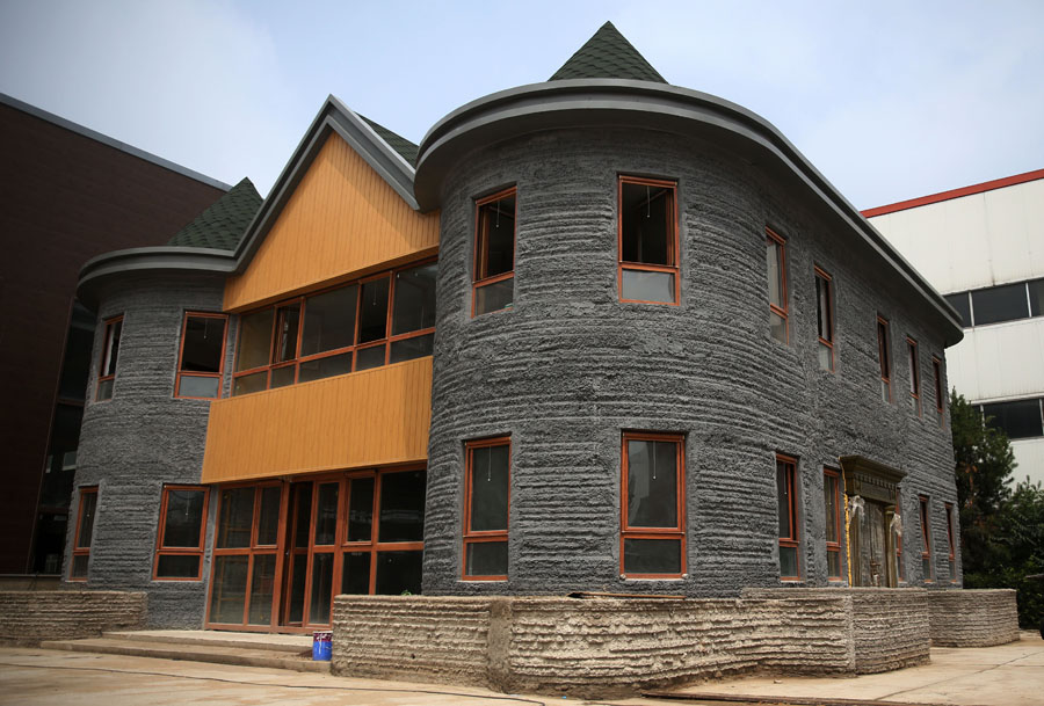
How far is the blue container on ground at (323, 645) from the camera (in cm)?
1210.2
